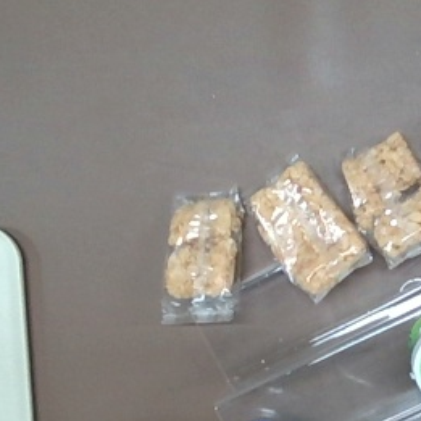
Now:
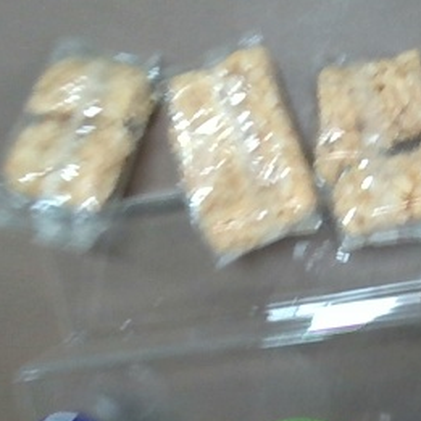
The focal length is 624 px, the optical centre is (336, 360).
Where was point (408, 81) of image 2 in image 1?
[399, 152]
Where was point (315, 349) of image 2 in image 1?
[395, 335]
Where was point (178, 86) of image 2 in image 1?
[255, 201]
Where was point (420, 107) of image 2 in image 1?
[411, 166]
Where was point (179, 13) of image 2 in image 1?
[242, 156]
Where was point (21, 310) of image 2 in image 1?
[190, 375]
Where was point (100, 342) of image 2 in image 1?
[247, 380]
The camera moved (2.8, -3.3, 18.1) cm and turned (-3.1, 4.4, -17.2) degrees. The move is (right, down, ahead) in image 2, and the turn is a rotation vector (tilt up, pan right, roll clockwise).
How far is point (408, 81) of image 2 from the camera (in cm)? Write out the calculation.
Same point in image 1: (399, 152)
Lens distortion: small
Without the rotation = (399, 152) rotated by (3.1, -4.4, 17.2) degrees = (417, 138)
Shift in y = 138 - 81 = 57 px
Pixels from centre = 138 - 360 = -222 px
Depth = (focal length × move down - pixels from centre × move ahead) / shift = (624 × (-3.3) - (-222) × 18.1) / 57 = (-2059.2 - (-4018.2)) / 57 = 1959 / 57 = 34.4 cm
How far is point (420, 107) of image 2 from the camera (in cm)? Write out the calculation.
Same point in image 1: (411, 166)
Lens distortion: small
Without the rotation = (411, 166) rotated by (3.1, -4.4, 17.2) degrees = (424, 155)
Shift in y = 155 - 107 = 48 px
Pixels from centre = 155 - 360 = -205 px
Depth = (focal length × move down - pixels from centre × move ahead) / shift = (624 × (-3.3) - (-205) × 18.1) / 48 = (-2059.2 - (-3710.5)) / 48 = 1651.3 / 48 = 34.4 cm
